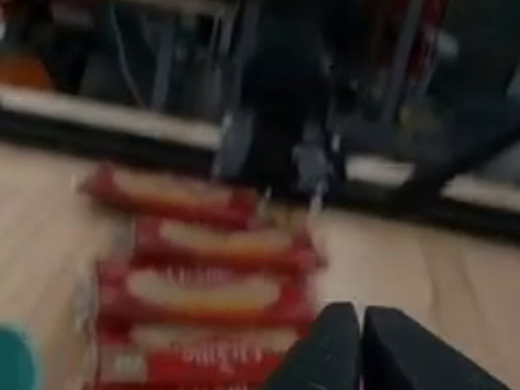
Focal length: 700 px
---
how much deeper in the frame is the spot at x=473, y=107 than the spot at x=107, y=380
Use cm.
~292 centimetres.
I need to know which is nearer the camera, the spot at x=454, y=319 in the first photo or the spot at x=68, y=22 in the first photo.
The spot at x=454, y=319 in the first photo.
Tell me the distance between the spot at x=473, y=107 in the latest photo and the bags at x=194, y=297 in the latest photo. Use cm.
~307 centimetres.
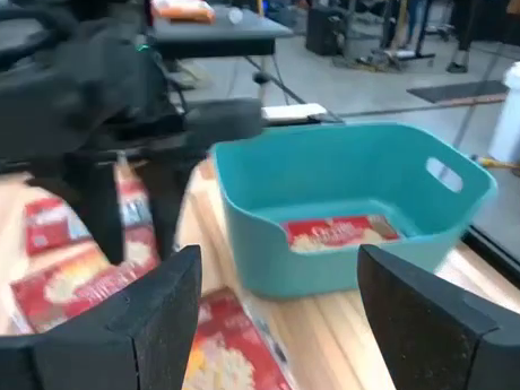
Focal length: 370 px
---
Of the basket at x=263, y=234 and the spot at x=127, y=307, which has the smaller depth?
The spot at x=127, y=307.
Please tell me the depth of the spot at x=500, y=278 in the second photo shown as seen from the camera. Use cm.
~43 centimetres.
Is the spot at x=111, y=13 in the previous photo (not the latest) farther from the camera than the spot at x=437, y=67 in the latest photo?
No.
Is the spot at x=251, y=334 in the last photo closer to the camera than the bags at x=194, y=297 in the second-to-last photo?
Yes.
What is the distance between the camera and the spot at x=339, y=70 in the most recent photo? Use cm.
~410 centimetres.
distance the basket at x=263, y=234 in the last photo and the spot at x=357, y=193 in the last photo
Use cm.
~25 centimetres.
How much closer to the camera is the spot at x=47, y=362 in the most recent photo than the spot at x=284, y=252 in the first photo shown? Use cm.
57 centimetres.
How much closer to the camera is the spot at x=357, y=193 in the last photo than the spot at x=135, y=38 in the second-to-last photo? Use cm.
264 centimetres.
